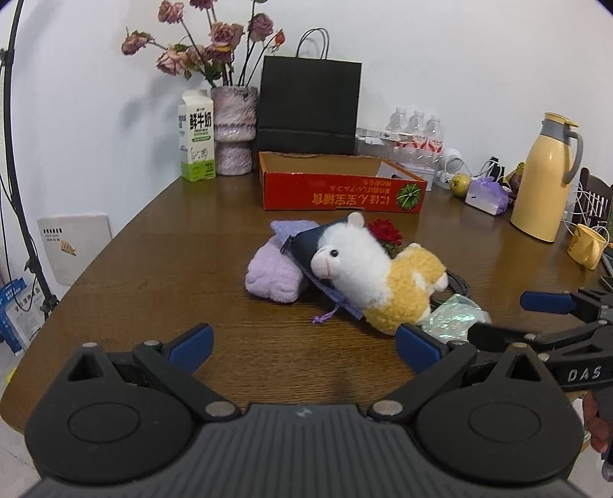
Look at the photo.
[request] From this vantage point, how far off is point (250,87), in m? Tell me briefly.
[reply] About 0.61 m from the camera.
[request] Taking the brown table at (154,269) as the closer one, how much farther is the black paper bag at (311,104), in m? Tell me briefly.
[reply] By about 0.32 m.
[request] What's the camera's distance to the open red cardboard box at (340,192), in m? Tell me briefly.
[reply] Somewhere near 0.51 m.
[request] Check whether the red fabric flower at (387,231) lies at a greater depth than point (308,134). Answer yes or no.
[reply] No.
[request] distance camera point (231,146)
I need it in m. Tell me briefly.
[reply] 0.68 m.
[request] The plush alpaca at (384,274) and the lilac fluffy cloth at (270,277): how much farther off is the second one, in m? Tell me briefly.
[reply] Something like 0.04 m.
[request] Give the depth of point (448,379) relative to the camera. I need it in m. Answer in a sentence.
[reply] Point (448,379) sits about 0.07 m away.
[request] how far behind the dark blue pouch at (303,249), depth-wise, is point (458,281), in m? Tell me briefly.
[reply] By about 0.05 m.
